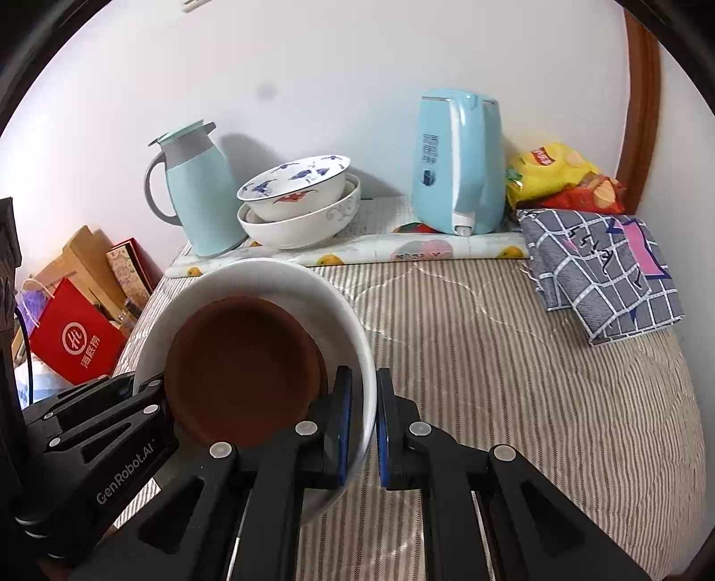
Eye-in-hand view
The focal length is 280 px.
How much farther away does point (187, 225) sit than the brown dish at (241, 366) (millimetres)? Answer: Point (187, 225) sits 280 millimetres further back.
Give the range difference of point (331, 167) relative to point (342, 302). In millimetres, please. Answer: 316 millimetres, approximately.
Does the camera see point (522, 267) from a shorter distance than point (313, 414)? Return a boolean. Answer: false
Less than 58 millimetres between the lens and point (204, 349)? Return a boolean. Answer: false
Find the distance between point (400, 364) and the camera. In millimetres, please. Answer: The depth is 269 millimetres.
